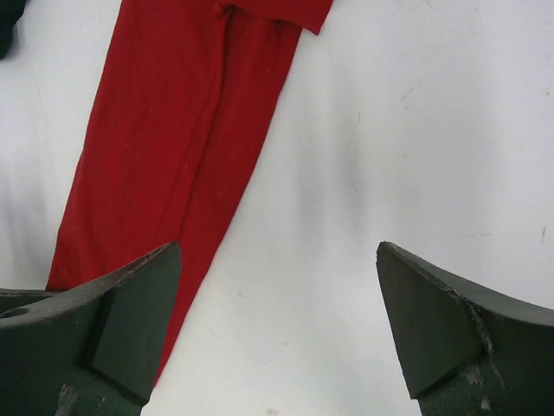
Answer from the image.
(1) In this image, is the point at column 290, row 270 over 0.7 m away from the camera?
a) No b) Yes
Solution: a
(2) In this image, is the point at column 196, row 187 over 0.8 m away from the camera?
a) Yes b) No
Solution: b
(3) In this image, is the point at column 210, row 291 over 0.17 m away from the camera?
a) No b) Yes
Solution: b
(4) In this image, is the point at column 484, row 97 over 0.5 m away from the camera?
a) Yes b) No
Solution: b
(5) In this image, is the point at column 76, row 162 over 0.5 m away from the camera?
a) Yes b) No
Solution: b
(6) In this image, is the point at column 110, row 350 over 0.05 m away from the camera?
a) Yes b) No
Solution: a
